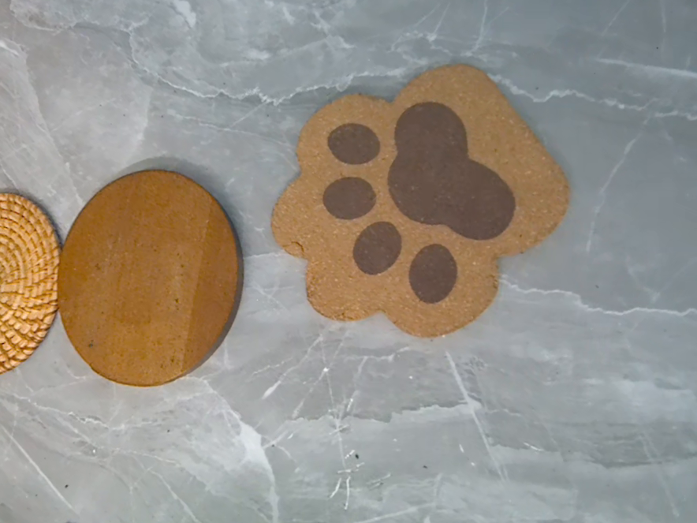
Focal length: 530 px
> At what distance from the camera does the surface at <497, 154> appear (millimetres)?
About 265 mm.
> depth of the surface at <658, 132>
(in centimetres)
About 26.6 cm.
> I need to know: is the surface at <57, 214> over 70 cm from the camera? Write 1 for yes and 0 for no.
0
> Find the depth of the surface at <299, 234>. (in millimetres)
About 268 mm.
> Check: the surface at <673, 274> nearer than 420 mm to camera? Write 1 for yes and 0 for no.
1
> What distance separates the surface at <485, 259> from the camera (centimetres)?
About 25.8 cm.
